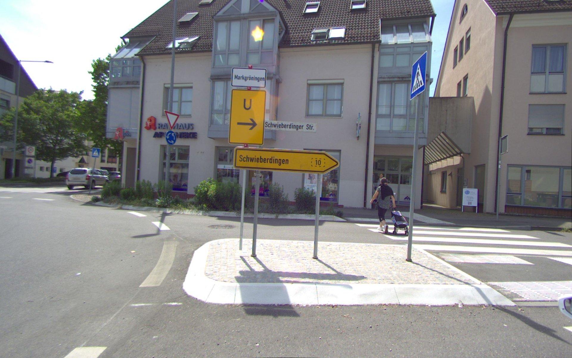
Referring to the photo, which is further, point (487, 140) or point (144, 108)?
point (144, 108)

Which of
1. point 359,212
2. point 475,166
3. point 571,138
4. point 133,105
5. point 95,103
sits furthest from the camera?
point 95,103

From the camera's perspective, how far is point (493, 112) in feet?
46.4

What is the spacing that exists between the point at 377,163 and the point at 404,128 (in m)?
3.73

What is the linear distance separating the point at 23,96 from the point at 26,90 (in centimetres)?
537

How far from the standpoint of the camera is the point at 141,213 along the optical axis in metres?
10.2

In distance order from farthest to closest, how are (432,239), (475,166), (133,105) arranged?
(133,105) → (475,166) → (432,239)

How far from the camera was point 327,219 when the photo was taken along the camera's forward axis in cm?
1001

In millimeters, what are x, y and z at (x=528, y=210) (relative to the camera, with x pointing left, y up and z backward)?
(-11360, -1320, -13834)

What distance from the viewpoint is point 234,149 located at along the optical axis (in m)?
4.87

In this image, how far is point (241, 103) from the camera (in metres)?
4.91

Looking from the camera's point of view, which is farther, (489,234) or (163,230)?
(489,234)

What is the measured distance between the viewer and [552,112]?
13.6 m

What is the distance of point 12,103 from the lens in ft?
97.6

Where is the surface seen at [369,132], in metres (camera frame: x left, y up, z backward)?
(-3.82, 2.22, -13.81)

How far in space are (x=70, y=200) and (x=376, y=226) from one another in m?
13.9

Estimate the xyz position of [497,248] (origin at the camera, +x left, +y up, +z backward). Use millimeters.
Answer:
(-4491, -1398, -6295)

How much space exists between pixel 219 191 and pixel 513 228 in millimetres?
9965

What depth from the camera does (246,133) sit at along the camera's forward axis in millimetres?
4879

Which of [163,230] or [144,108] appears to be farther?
[144,108]

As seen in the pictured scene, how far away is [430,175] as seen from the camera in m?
24.4

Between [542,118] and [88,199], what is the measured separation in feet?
71.7

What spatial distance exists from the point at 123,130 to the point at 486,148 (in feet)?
63.7
